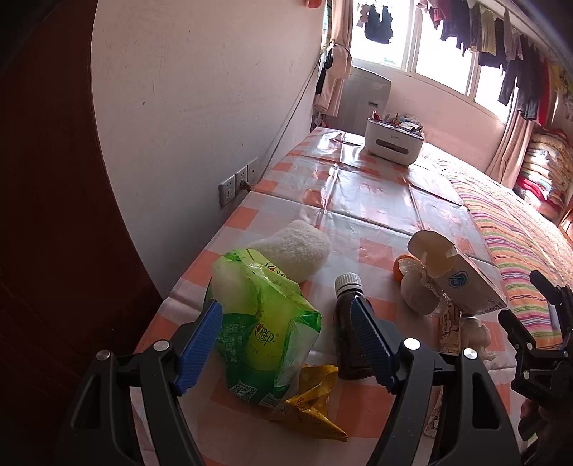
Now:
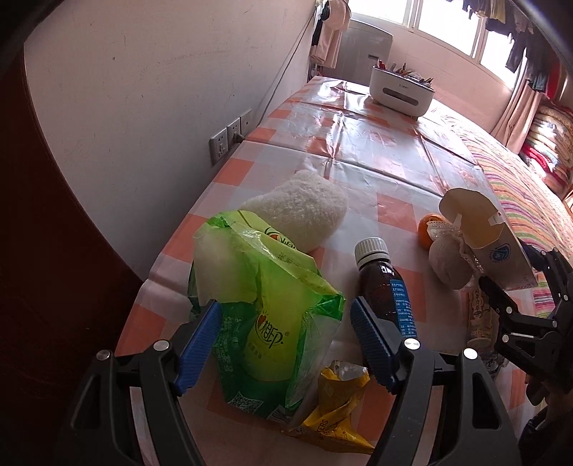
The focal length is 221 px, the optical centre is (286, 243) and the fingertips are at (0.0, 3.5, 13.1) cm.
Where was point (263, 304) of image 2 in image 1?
[261, 315]
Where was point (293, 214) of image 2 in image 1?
[286, 253]
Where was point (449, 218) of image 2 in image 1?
[417, 256]
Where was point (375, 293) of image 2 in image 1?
[348, 315]
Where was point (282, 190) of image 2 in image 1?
[279, 236]
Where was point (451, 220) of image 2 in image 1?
[419, 257]
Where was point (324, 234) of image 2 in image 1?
[310, 271]
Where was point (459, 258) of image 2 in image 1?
[423, 288]
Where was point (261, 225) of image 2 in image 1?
[262, 260]
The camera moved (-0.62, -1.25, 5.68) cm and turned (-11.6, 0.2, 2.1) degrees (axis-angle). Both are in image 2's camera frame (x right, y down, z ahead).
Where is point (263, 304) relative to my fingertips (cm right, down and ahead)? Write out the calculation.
In image 1: (261, 315)
Lens distortion: small
Without the rotation = (261, 315) rotated by (11.6, -0.2, -2.1) degrees = (263, 269)
Shift in y = 269 - 304 = -35 px
Pixels from centre = 269 - 243 = 26 px
Depth = (focal length * move down - pixels from centre * move ahead) / shift = (221 * (-1.25) - 26 * 5.68) / (-35) = (-276.25 - 147.68) / (-35) = -423.93 / (-35) = 12.1 cm
Right of the camera = (x - centre x) * depth / focal length = (263 - 286) * 12.1 / 221 = -1.3 cm
Down from the camera = (y - centre y) * depth / focal length = (304 - 243) * 12.1 / 221 = 3.3 cm
Offset = (right, down, depth) - fingertips = (-1.3, 3.3, 12.1) - (0.0, 3.5, 13.1) = (-1.3, -0.2, -1.0) cm
Would closing now pinch that exact spot? yes
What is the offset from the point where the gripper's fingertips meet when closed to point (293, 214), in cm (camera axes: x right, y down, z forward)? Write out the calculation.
In image 1: (286, 253)
Lens distortion: small
Without the rotation = (286, 253) rotated by (11.6, -0.2, -2.1) degrees = (285, 208)
Shift in x = 285 - 293 = -8 px, too small to triangulate
Estimated depth: about 17.1 cm
Right of the camera = (x - centre x) * depth / focal length = (293 - 286) * 17.1 / 221 = 0.5 cm
Down from the camera = (y - centre y) * depth / focal length = (214 - 243) * 17.1 / 221 = -2.2 cm
Offset = (right, down, depth) - fingertips = (0.5, -2.2, 17.1) - (0.0, 3.5, 13.1) = (0.5, -5.7, 4.0) cm
Would closing now pinch that exact spot? no
